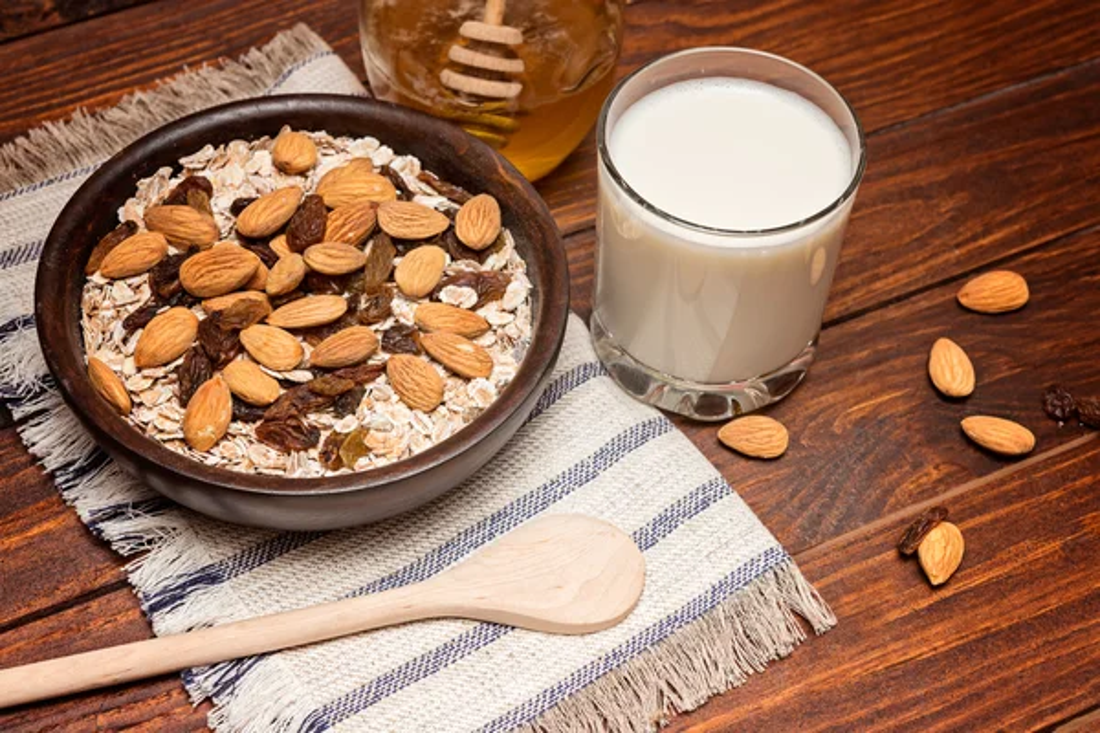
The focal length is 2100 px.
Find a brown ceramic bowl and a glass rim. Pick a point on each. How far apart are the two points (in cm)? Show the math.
Brown ceramic bowl: at (303, 492), depth ≈ 58.3 cm
Glass rim: at (703, 226), depth ≈ 61.0 cm
Difference across the image ≈ 13.6 cm
Depth difference = 61.0 - 58.3 = 2.7 cm
Total distance = √(difference across the image² + depth difference²) = √(13.6² + 2.7²) = 13.9 cm
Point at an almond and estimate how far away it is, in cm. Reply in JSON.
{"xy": [354, 185], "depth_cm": 66.4}
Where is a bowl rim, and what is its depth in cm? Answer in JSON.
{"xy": [274, 482], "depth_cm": 58.6}
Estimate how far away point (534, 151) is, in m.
0.716
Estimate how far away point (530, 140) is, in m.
0.709
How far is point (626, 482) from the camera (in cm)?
64.9
